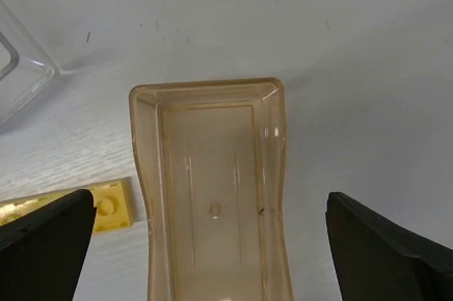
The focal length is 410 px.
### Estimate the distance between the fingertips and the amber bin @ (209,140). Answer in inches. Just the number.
5.0

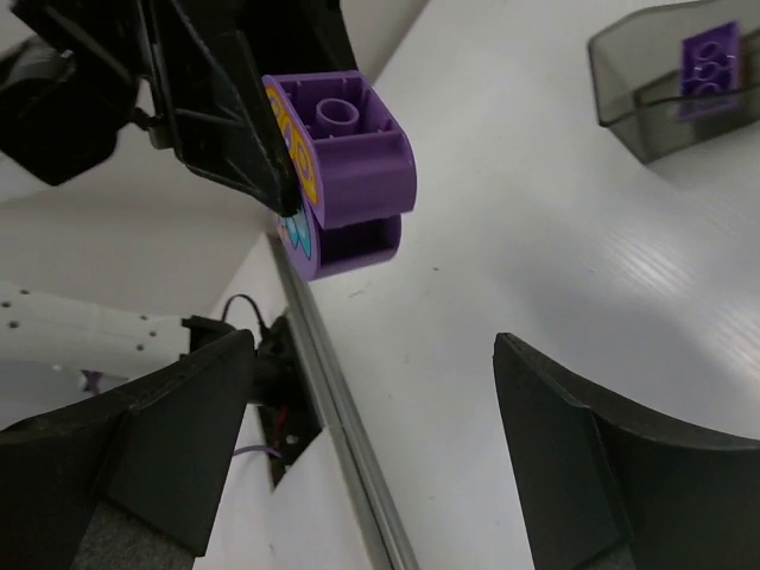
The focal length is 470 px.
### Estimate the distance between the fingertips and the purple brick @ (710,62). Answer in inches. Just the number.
12.0

